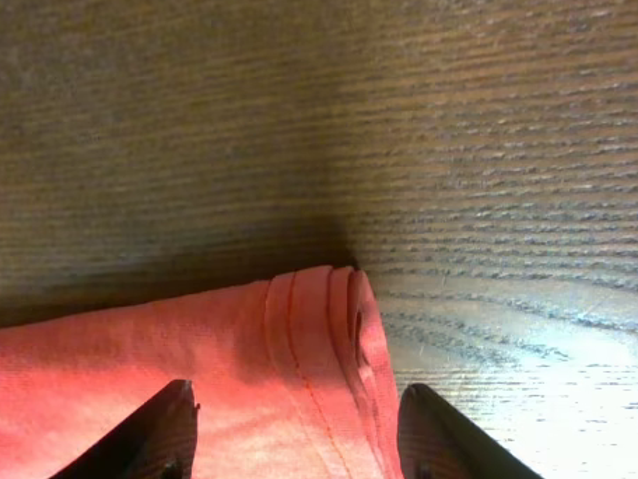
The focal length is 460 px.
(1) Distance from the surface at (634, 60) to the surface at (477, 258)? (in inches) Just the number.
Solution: 2.2
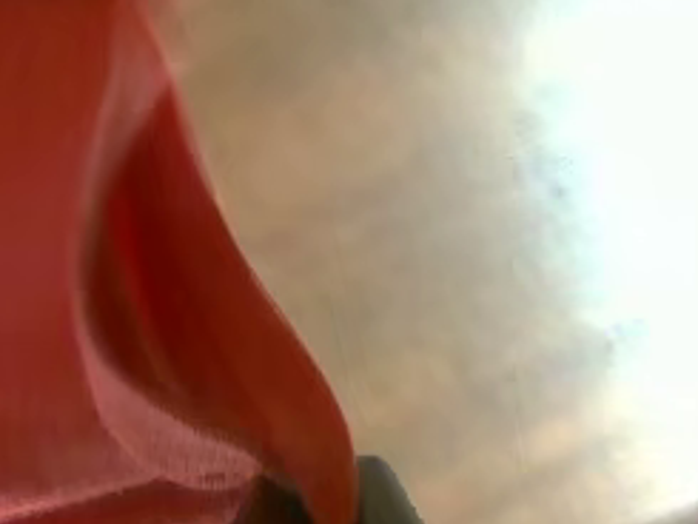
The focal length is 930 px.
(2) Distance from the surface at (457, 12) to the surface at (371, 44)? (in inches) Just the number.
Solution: 1.0
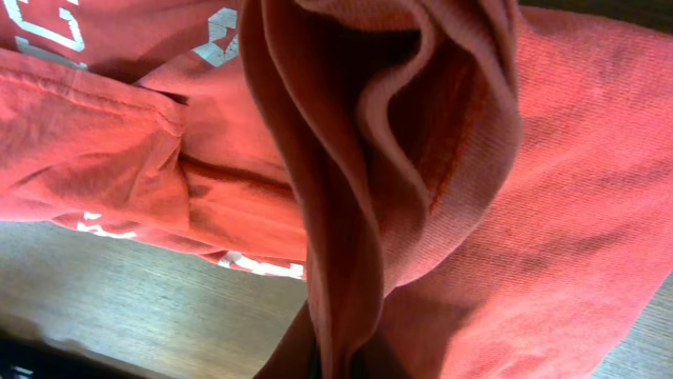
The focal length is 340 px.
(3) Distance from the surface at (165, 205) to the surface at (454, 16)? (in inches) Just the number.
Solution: 5.9
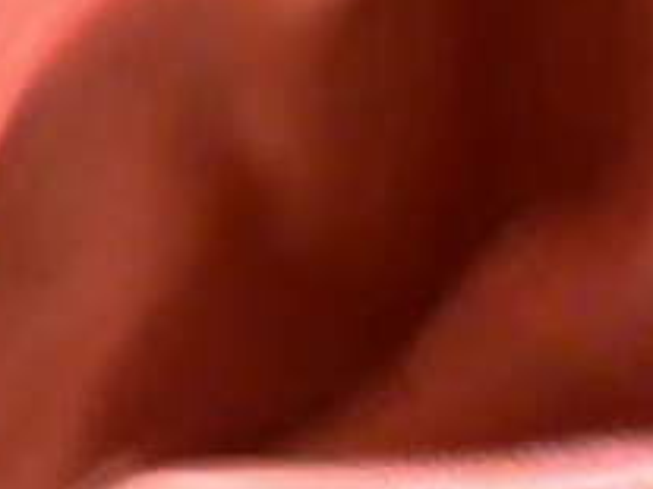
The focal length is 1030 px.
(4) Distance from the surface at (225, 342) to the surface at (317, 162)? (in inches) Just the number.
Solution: 0.7
